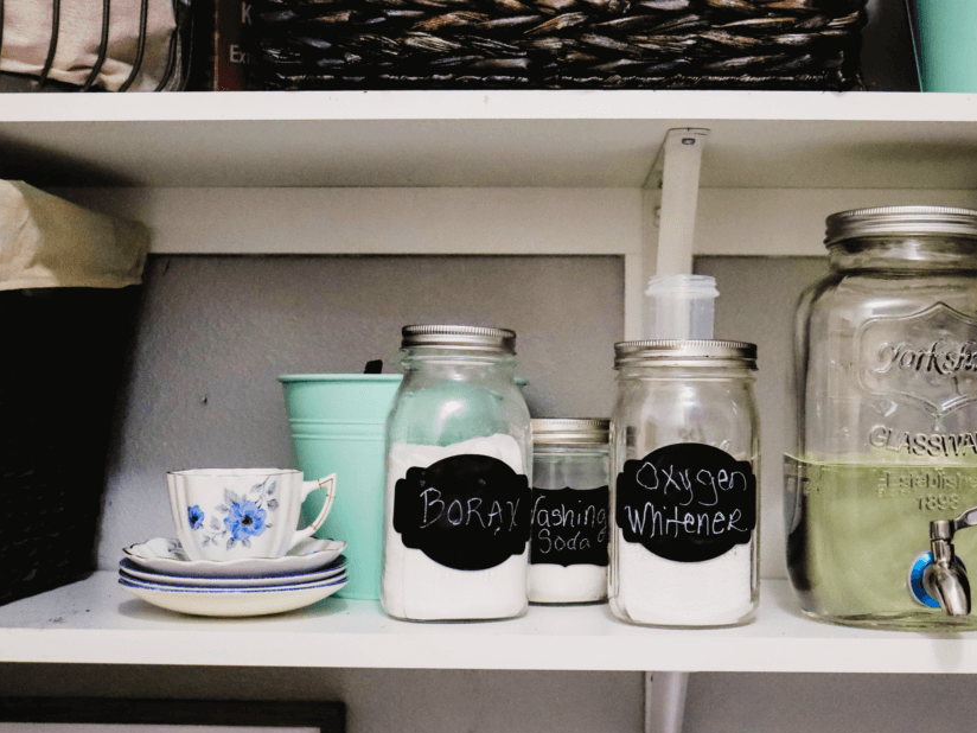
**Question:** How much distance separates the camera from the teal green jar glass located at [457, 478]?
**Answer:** around 66.6 cm

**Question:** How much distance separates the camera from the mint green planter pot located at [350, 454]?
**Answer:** around 73.2 cm

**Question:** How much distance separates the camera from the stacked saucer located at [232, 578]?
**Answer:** around 66.6 cm

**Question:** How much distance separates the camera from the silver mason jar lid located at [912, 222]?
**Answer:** around 68.2 cm

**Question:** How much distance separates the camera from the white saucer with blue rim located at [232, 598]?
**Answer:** around 66.4 cm

